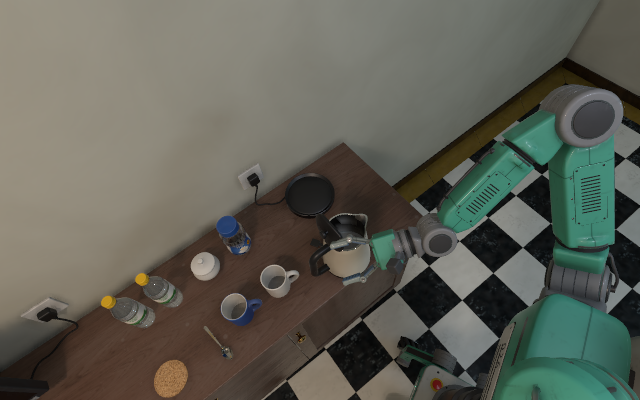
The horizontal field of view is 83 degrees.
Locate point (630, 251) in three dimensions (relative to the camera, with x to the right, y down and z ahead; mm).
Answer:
(1663, 276, 1932)

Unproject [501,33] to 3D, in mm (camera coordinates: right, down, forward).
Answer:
(855, -784, 1699)

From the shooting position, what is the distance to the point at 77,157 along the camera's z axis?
80.7 centimetres

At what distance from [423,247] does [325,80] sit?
2.149 feet

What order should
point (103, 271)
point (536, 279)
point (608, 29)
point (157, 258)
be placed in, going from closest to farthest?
point (103, 271) → point (157, 258) → point (536, 279) → point (608, 29)

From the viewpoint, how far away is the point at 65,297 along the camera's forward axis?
1082mm

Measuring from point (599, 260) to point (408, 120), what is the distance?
113.6 centimetres

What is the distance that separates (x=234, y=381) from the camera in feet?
3.74

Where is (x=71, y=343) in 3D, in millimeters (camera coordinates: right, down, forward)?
(-781, 451, 1134)

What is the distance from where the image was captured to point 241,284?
118.5 cm

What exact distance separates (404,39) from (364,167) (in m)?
0.47

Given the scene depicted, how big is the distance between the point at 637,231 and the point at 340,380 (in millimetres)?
1805

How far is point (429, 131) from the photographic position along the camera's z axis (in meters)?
1.96

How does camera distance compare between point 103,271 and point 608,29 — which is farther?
point 608,29

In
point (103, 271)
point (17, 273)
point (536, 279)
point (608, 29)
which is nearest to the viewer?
point (17, 273)

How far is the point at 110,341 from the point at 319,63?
107.4cm

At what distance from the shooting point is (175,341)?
111.1cm

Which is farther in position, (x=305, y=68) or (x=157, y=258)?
(x=157, y=258)

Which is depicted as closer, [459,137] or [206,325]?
[206,325]

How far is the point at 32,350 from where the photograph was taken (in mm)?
1152

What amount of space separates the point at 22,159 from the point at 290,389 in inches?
58.42

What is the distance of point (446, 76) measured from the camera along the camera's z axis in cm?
164.7

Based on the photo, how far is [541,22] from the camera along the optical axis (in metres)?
1.90
